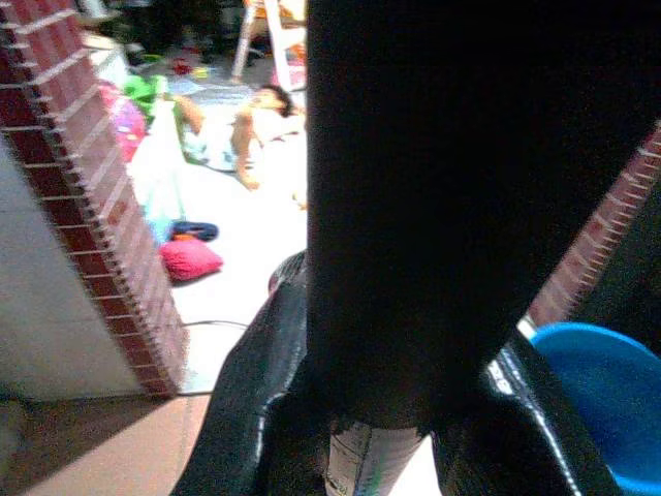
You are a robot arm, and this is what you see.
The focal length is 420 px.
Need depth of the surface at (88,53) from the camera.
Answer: The camera is 62.5 cm from the surface at (88,53).
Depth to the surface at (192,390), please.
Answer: Its depth is about 92.3 cm.
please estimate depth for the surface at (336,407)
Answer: Estimated at 6.7 cm.
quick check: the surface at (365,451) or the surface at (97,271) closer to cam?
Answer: The surface at (365,451) is in front.
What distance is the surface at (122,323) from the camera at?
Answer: The surface at (122,323) sits about 75.2 cm away.
